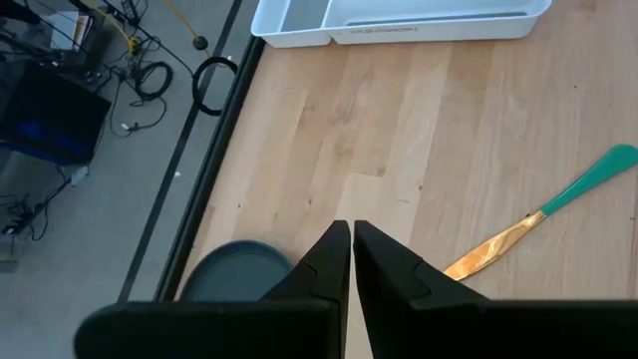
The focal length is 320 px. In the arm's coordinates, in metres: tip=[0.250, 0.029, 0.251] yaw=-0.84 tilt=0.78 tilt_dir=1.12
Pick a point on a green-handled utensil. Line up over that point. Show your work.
Green-handled utensil: at (619, 160)
Going straight down, the gripper lands at: (420, 282)
Offset right in the image ≈ 0.193 m
Offset up in the image ≈ 0.106 m
Image right, in the arm's axes = (cos(yaw), sin(yaw)) = (cos(-0.84), sin(-0.84)) = (0.667, -0.745)
Image up, in the arm's axes = (-sin(yaw), cos(yaw)) = (0.745, 0.667)
Move = offset right × image right + offset up × image up = 0.193 × (0.667, -0.745) + 0.106 × (0.745, 0.667) = (0.208, -0.073) m
New position = tip + move = (0.250, 0.029) + (0.208, -0.073) = (0.458, -0.044) m
Distance to move = √(0.208² + (-0.073)²) = 0.220 m
Lined up to begin with (within 0.02 m)? 0.220 ≥ 0.02, so no
